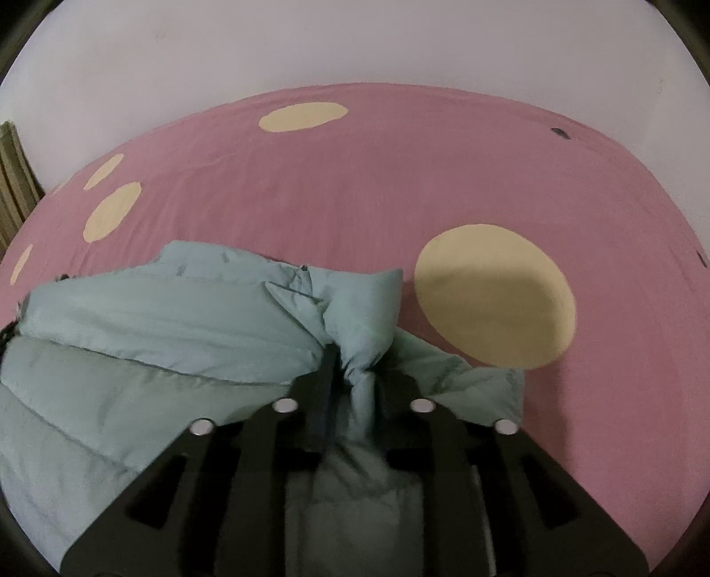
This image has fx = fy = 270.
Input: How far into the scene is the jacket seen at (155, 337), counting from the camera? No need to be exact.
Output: The distance between the lens and the jacket seen at (155, 337) is 125 mm.
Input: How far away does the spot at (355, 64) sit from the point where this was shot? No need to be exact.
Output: The spot at (355, 64) appears at a camera distance of 340 mm.
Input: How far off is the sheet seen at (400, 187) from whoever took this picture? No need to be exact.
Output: The distance between the lens and the sheet seen at (400, 187) is 182 mm.
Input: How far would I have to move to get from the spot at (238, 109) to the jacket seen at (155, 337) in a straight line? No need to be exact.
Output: Between the spot at (238, 109) and the jacket seen at (155, 337), the distance is 357 mm.
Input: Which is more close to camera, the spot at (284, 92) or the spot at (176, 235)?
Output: Between the spot at (284, 92) and the spot at (176, 235), the one more in the foreground is the spot at (176, 235).
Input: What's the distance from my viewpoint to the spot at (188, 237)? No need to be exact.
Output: The distance from the camera to the spot at (188, 237) is 170 mm.
